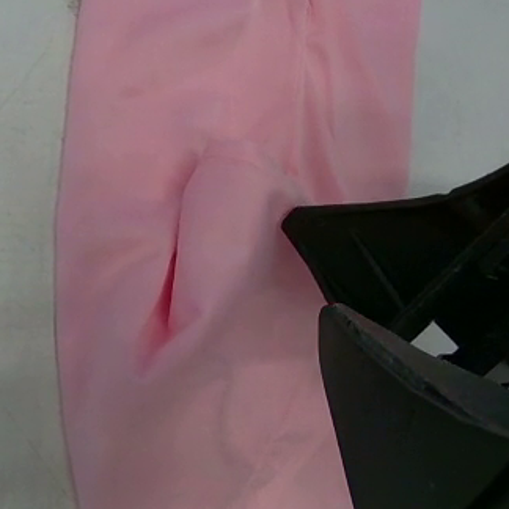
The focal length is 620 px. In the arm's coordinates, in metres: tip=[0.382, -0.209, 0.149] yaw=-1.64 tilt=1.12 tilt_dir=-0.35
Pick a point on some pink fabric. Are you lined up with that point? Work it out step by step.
Pink fabric: at (244, 66)
Where the gripper would land if lowered vertically: (9, 325)
Offset right in the image ≈ 0.117 m
Offset up in the image ≈ 0.140 m
Image right, in the arm's axes = (cos(yaw), sin(yaw)) = (cos(-1.64), sin(-1.64)) = (-0.069, -0.998)
Image up, in the arm's axes = (-sin(yaw), cos(yaw)) = (0.998, -0.069)
Move = offset right × image right + offset up × image up = 0.117 × (-0.069, -0.998) + 0.140 × (0.998, -0.069) = (0.132, -0.126) m
Target = tip + move = (0.382, -0.209) + (0.132, -0.126) = (0.514, -0.335) m
Length of the move = √(0.132² + (-0.126)²) = 0.182 m
Lined up (within 0.02 m)? 0.182 ≥ 0.02, so no
